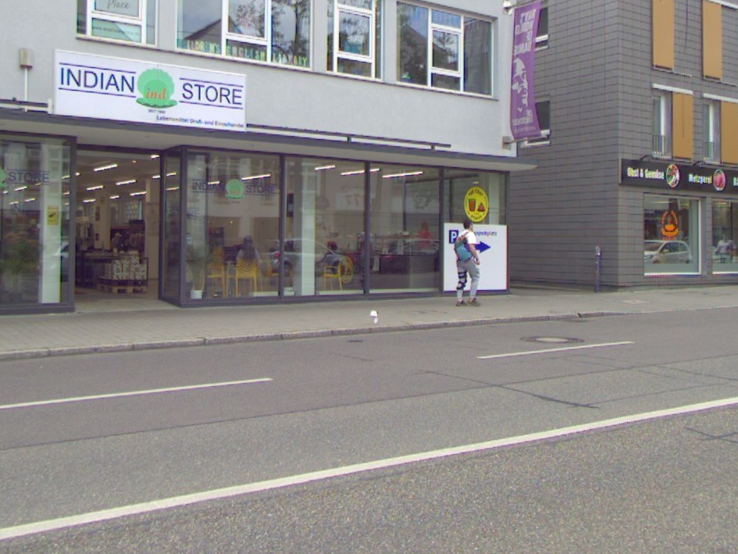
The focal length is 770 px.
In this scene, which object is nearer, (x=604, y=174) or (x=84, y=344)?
(x=84, y=344)

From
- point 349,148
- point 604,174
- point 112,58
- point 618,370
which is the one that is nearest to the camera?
point 618,370

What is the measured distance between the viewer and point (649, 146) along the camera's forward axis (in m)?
22.9

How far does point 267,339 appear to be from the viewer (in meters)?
10.6

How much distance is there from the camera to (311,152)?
16.5 meters

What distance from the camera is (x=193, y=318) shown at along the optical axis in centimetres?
1207

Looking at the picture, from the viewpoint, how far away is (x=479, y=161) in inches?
736

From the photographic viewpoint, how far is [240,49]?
14870 millimetres

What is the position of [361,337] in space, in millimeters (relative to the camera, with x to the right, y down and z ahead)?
(-132, 802, 10744)

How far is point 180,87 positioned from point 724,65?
61.8ft

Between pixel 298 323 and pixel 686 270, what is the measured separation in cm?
1583

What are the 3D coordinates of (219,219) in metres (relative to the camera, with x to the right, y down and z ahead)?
(-4.95, -1.79, 24.82)

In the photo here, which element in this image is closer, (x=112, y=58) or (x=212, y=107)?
(x=112, y=58)

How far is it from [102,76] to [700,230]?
1884 centimetres

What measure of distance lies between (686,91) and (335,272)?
1254 centimetres

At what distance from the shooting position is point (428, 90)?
1774cm

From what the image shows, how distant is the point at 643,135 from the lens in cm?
2251

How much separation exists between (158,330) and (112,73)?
440 centimetres

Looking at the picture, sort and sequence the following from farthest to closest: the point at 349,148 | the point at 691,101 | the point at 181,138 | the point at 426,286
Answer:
the point at 691,101
the point at 426,286
the point at 349,148
the point at 181,138

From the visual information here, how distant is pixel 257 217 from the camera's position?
22810 mm

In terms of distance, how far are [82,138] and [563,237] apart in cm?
1431

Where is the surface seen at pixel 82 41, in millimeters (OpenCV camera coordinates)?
(-4989, -3926, 12647)

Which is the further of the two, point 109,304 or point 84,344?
point 109,304
